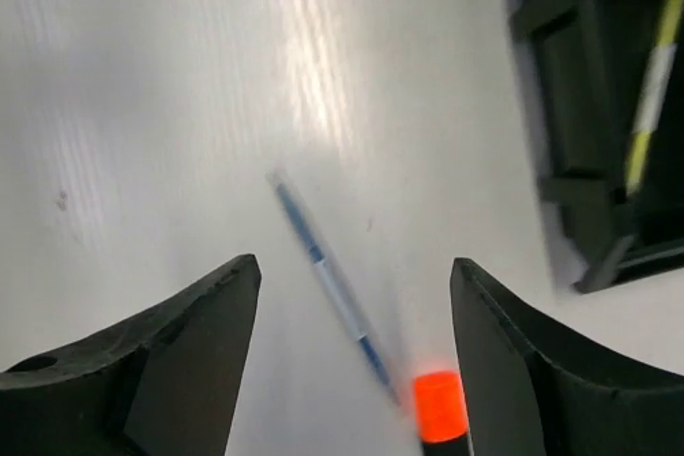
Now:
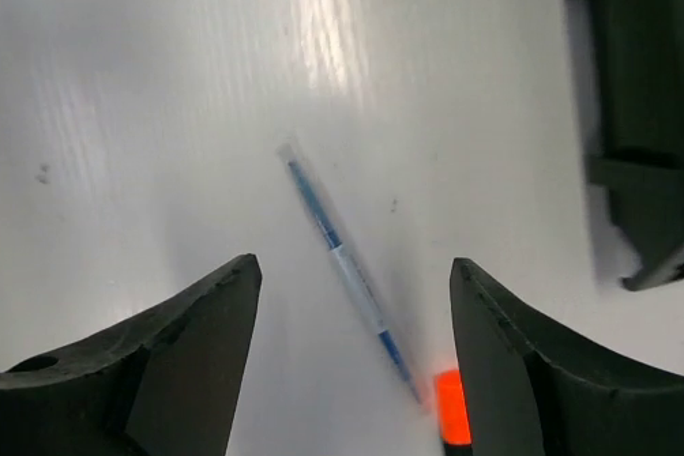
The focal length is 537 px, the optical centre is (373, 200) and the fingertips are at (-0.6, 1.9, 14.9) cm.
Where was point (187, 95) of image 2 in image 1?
[187, 131]
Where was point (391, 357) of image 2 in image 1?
[371, 362]
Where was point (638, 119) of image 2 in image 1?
[579, 142]
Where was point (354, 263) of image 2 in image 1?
[335, 275]
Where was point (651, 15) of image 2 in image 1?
[575, 55]
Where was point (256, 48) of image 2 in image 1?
[248, 90]
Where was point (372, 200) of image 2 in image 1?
[351, 219]
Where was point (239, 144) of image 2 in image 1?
[232, 172]
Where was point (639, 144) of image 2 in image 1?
[582, 164]
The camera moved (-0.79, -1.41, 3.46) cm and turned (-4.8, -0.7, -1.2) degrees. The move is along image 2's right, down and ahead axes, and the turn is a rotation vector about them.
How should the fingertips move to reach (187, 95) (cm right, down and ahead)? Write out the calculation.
Same point in image 1: (187, 131)
Lens distortion: small
With the camera's turn undone = (187, 131) rotated by (4.8, 0.7, 1.2) degrees = (194, 81)
Parallax in y = 81 - 95 = -14 px
Pixels from centre = 81 - 200 = -119 px
Depth = (focal length * move down - pixels from centre * move ahead) / parallax = (537 * (-1.41) - (-119) * 3.46) / (-14) = (-757.17 - (-411.74)) / (-14) = -345.43 / (-14) = 24.7 cm
Right of the camera = (x - centre x) * depth / focal length = (187 - 373) * 24.7 / 537 = -8.6 cm
Down from the camera = (y - centre y) * depth / focal length = (95 - 200) * 24.7 / 537 = -4.8 cm
From the fingertips = (right, down, depth) - fingertips = (-8.6, -4.8, 24.7) - (-0.6, 1.9, 14.9) = (-8.0, -6.7, 9.8) cm
Is that point where the fingertips would close? no
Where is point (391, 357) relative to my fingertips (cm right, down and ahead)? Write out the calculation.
Same point in image 1: (371, 362)
Lens distortion: small
With the camera's turn undone = (371, 362) rotated by (4.8, 0.7, 1.2) degrees = (375, 314)
Parallax in y = 314 - 357 = -43 px
Pixels from centre = 314 - 200 = 114 px
Depth = (focal length * move down - pixels from centre * move ahead) / parallax = (537 * (-1.41) - 114 * 3.46) / (-43) = (-757.17 - 394.44) / (-43) = -1151.61 / (-43) = 26.8 cm
Right of the camera = (x - centre x) * depth / focal length = (391 - 373) * 26.8 / 537 = 0.9 cm
Down from the camera = (y - centre y) * depth / focal length = (357 - 200) * 26.8 / 537 = 7.8 cm
From the fingertips = (right, down, depth) - fingertips = (0.9, 7.8, 26.8) - (-0.6, 1.9, 14.9) = (1.5, 5.9, 11.9) cm
Is that point where the fingertips would close? no
